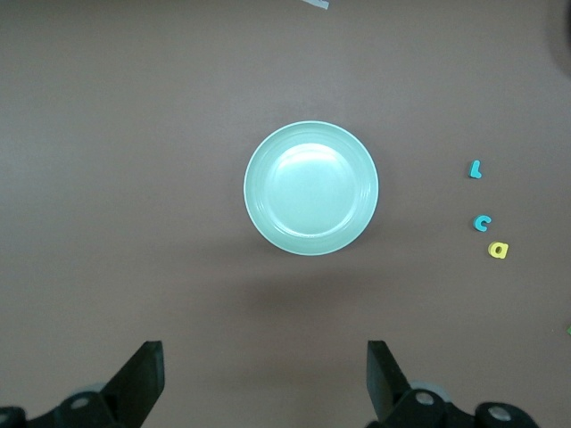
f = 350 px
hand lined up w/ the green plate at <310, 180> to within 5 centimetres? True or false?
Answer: False.
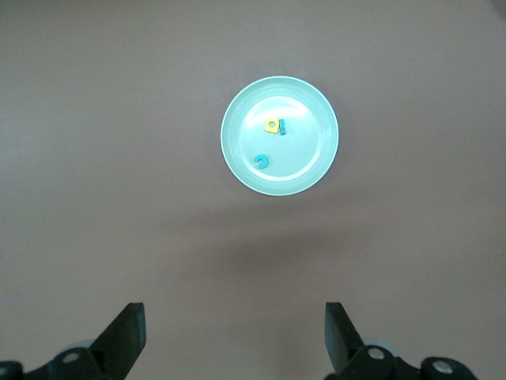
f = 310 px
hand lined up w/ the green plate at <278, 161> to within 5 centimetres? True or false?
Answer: False.
